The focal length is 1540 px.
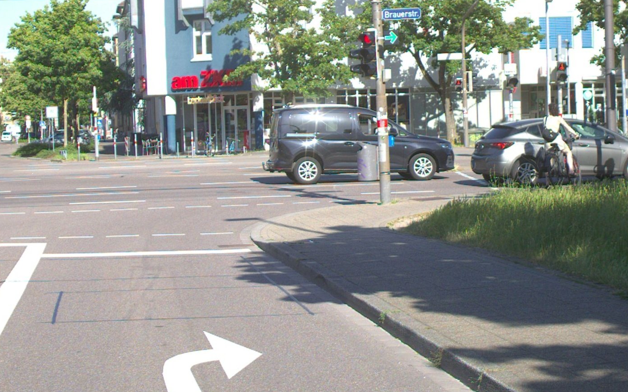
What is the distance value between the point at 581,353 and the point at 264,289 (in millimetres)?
6071

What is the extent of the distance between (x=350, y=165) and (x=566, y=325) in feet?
83.6

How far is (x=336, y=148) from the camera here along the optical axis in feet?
119

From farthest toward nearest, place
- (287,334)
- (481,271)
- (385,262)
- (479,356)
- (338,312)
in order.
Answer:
(385,262) → (481,271) → (338,312) → (287,334) → (479,356)

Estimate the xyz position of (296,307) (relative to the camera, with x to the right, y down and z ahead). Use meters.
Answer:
(-0.15, 0.97, 13.42)

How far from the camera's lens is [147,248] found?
814 inches

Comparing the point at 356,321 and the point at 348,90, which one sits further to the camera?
the point at 348,90

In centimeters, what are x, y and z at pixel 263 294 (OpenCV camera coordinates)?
(-48, 93, 1462)

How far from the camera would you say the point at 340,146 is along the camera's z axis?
1416 inches

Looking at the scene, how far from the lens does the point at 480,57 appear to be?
70.3m

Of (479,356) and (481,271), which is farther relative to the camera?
(481,271)

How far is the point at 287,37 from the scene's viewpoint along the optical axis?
6408cm

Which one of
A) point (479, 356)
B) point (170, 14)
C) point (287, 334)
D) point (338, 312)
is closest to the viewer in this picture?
point (479, 356)

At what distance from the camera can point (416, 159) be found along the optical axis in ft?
120

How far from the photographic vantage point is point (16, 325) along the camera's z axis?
12.5m

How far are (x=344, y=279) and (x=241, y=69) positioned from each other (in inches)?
2410

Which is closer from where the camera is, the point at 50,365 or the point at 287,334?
the point at 50,365

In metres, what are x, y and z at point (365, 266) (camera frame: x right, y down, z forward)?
(0.52, 0.71, 15.70)

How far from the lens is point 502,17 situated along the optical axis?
6959cm

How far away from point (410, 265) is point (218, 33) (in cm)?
6153

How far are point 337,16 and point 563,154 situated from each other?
35.9 meters

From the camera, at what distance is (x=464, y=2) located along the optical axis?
6948cm

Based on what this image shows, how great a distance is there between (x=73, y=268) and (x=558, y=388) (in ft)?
33.3
